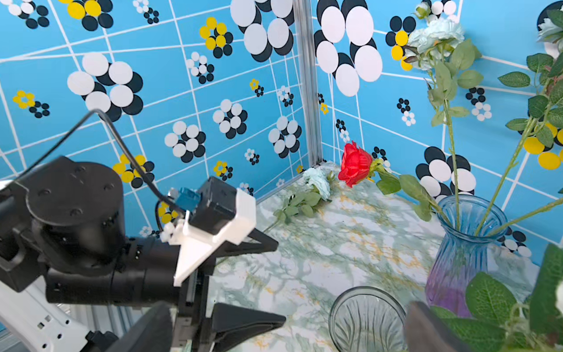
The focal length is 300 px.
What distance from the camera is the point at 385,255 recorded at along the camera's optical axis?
2.428 feet

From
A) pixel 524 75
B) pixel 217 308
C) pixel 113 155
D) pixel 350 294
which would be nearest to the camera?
pixel 217 308

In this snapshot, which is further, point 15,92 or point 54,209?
point 15,92

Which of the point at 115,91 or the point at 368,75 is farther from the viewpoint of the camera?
the point at 368,75

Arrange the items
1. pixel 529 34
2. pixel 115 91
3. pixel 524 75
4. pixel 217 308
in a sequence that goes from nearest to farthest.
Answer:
pixel 217 308, pixel 524 75, pixel 529 34, pixel 115 91

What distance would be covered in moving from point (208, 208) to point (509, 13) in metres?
0.59

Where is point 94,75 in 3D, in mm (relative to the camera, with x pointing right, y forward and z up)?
(-394, 607, 199)

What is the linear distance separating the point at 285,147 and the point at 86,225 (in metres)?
0.82

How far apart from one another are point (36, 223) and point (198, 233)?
0.362ft

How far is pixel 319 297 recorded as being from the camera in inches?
26.25

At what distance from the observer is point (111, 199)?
0.23 meters

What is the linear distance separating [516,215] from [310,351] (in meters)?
0.50

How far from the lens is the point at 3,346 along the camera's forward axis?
672 mm

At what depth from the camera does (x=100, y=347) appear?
0.51 meters

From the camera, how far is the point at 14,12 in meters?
0.50

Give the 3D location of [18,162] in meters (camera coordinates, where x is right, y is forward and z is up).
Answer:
(-0.531, 0.595, 0.027)

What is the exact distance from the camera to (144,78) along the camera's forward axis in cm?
66.7

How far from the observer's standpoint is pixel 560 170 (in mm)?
541

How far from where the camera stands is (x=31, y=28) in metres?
0.52

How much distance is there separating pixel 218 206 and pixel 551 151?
0.62 m

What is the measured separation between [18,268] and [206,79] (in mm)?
581

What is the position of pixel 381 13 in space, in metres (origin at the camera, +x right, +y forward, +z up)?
(0.235, 0.672, 0.357)

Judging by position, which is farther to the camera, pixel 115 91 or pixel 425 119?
pixel 425 119
